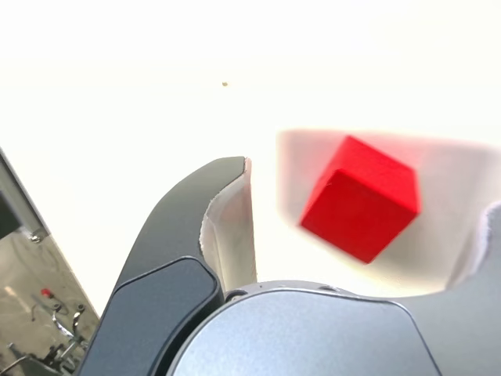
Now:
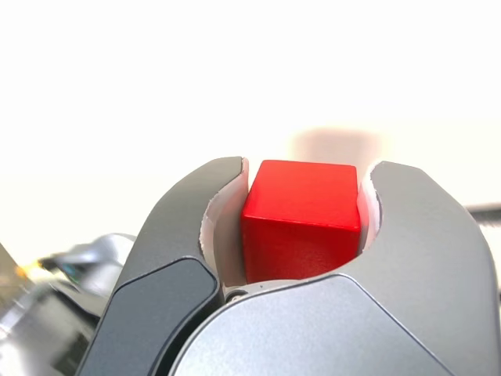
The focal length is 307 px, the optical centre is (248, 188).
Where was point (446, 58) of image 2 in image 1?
out of view
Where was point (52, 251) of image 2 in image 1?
hidden
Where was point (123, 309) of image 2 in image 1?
on the gripper
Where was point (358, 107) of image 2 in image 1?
out of view
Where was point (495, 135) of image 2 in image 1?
out of view
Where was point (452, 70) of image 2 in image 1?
out of view
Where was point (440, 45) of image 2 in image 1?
out of view
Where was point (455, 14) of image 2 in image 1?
out of view
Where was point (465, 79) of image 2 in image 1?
out of view
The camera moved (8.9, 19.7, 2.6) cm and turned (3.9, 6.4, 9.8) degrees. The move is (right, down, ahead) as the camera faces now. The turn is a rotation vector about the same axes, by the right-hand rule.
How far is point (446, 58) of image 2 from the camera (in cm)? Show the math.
In image 1: out of view, so can't triangulate
Depth by eye ≈ 18.2 cm
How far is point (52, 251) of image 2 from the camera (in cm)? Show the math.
In image 1: hidden, so can't triangulate
Depth by eye ≈ 35.3 cm
